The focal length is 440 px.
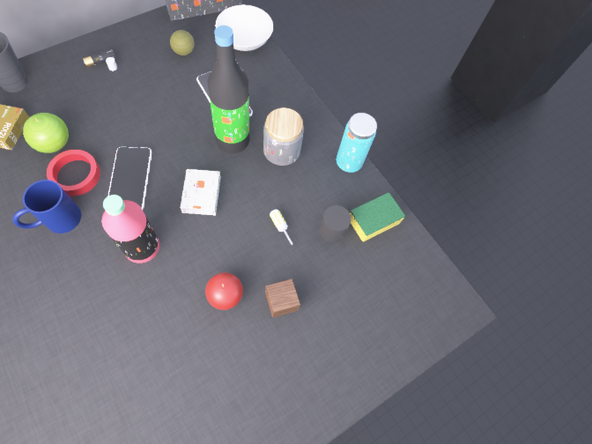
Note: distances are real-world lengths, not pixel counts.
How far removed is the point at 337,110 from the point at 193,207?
132.1 centimetres

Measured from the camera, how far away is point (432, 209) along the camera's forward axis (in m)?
1.86

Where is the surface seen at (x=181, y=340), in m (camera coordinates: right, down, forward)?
(-0.209, 0.217, 0.795)

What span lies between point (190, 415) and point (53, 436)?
0.22m

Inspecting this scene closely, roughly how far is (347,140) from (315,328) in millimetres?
374

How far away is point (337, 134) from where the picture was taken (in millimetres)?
1011

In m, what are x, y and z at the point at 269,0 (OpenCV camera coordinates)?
(-0.141, -1.164, 2.292)

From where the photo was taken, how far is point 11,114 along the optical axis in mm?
923

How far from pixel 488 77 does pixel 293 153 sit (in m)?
1.45

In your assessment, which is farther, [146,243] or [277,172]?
[277,172]

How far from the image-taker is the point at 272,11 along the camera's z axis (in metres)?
2.26

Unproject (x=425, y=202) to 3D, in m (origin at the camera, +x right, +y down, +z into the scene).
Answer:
(0.551, -0.085, 1.874)

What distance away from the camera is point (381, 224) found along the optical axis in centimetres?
88.4

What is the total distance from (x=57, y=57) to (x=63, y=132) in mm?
264

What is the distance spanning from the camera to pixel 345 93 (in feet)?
6.82

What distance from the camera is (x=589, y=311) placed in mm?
1735

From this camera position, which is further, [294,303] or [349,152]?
[349,152]

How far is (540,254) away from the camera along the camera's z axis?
1819mm

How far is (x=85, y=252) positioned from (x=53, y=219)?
86 millimetres

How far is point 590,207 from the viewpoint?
193.3cm
